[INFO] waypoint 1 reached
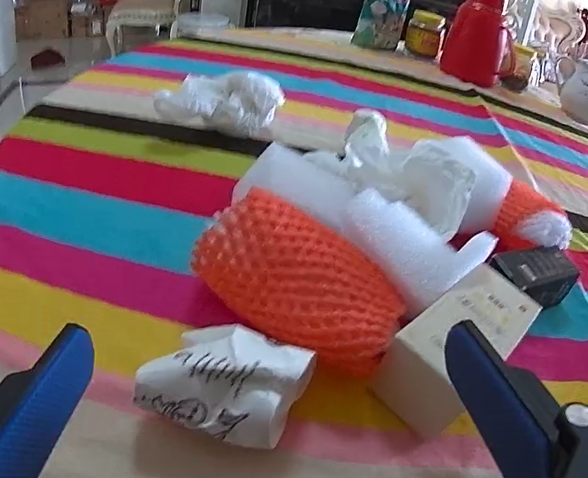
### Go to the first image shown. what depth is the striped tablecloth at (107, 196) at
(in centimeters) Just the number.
32.7

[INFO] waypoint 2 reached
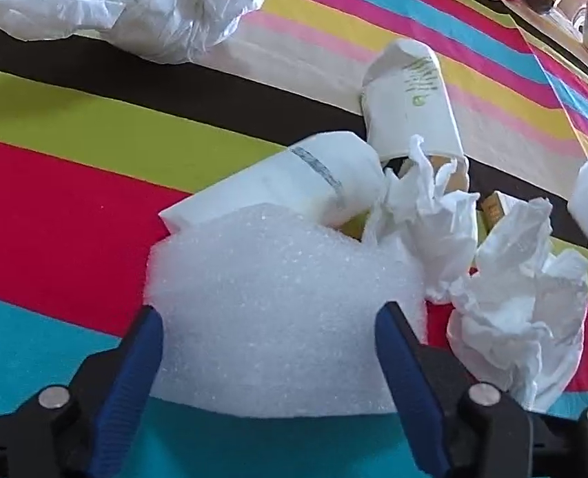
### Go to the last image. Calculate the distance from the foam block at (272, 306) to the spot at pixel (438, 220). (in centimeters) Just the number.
7.9

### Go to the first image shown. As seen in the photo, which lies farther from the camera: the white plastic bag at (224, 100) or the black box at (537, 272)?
white plastic bag

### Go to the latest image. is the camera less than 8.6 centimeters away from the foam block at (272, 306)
no

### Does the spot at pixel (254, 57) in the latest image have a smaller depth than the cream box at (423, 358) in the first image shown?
no

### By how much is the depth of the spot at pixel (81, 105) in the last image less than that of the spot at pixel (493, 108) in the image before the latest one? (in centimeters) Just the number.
52.5

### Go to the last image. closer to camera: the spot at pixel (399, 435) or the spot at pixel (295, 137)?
spot at pixel (399, 435)

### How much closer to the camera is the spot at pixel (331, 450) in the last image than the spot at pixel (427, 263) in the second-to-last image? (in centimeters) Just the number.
10.0

